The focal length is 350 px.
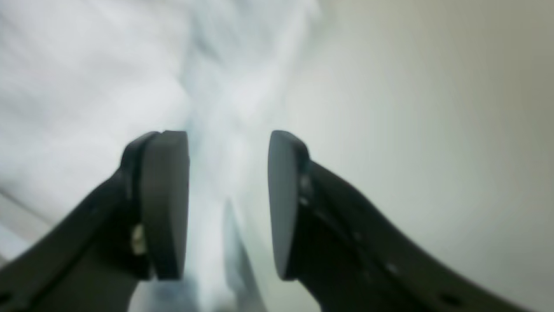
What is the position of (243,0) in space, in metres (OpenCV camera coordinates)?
(-0.020, -0.091, 0.211)

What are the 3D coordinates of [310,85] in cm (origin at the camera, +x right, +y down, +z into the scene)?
(2.0, -4.2, 21.5)

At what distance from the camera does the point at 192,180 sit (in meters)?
0.200

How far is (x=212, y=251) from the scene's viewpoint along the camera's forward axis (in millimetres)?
200

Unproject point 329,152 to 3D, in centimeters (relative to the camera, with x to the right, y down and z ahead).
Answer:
(3.1, -0.2, 21.5)

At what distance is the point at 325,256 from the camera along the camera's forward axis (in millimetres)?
78

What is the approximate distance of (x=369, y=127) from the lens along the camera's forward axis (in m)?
0.220

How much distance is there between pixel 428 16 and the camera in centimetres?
22.8

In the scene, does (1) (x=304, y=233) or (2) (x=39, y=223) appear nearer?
(1) (x=304, y=233)

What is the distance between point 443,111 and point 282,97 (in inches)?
3.98

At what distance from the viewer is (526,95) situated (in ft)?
0.775

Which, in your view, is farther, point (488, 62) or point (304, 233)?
point (488, 62)

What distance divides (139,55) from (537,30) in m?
0.248

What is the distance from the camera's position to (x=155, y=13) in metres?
0.202

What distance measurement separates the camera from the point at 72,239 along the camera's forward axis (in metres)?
0.066

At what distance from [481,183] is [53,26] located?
10.77 inches

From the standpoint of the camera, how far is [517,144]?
23.4cm

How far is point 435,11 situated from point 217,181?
17.0 cm

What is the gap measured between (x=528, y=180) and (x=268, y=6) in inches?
7.72

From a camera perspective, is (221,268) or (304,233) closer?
(304,233)

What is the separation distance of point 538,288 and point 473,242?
0.053 m
